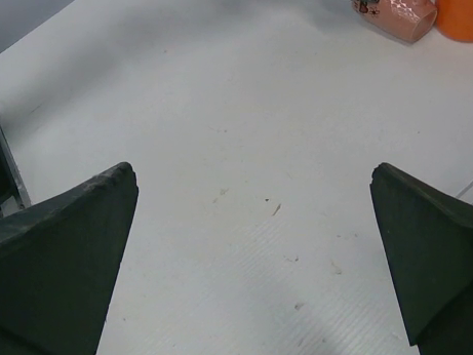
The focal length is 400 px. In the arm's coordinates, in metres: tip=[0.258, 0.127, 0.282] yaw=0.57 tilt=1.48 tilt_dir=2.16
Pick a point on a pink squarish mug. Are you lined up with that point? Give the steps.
Pink squarish mug: at (405, 13)
Going straight down, the gripper lands at: (335, 302)
Offset right in the image ≈ 0.119 m
Offset up in the image ≈ 0.298 m
Image right, in the arm's axes = (cos(yaw), sin(yaw)) = (cos(0.57), sin(0.57)) = (0.842, 0.540)
Image up, in the arm's axes = (-sin(yaw), cos(yaw)) = (-0.540, 0.842)
Move = offset right × image right + offset up × image up = 0.119 × (0.842, 0.540) + 0.298 × (-0.540, 0.842) = (-0.061, 0.315) m
New position = tip + move = (0.258, 0.127) + (-0.061, 0.315) = (0.197, 0.442) m
Distance to move = √((-0.061)² + 0.315²) = 0.321 m
Lined up (within 0.02 m)? 0.321 ≥ 0.02, so no
